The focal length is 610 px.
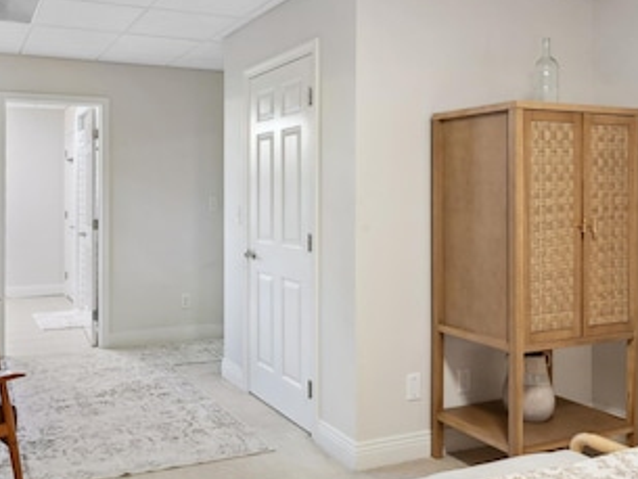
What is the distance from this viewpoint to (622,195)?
3.27 m

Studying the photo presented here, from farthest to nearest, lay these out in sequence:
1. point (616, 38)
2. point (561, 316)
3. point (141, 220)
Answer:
point (141, 220)
point (616, 38)
point (561, 316)

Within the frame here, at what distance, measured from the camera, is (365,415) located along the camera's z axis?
10.4 feet

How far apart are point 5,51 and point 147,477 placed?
353cm

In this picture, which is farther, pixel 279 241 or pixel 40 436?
pixel 279 241

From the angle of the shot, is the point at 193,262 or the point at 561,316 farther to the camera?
the point at 193,262

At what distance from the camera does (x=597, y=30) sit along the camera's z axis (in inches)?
152

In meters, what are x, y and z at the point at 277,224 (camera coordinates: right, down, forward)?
(-0.29, -0.10, 3.81)

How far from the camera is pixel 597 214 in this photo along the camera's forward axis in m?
3.18

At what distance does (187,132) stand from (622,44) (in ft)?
10.8

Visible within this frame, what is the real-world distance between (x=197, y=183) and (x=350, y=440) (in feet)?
9.97

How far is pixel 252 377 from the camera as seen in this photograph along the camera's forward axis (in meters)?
4.18

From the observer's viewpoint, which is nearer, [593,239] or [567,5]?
[593,239]

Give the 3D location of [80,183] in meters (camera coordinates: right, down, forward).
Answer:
(-2.52, -0.60, 6.04)

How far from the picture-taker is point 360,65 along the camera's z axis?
10.1ft

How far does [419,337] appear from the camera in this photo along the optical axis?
132 inches

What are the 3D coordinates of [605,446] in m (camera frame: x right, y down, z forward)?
(0.82, 0.61, 2.04)

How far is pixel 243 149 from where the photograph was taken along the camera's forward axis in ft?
13.5

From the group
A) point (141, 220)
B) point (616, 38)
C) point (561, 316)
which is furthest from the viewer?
point (141, 220)

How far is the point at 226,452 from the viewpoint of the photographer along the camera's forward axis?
320 cm

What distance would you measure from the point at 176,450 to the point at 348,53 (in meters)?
2.23

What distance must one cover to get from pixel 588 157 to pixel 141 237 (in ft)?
11.6

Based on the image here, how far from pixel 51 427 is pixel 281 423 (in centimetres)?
135
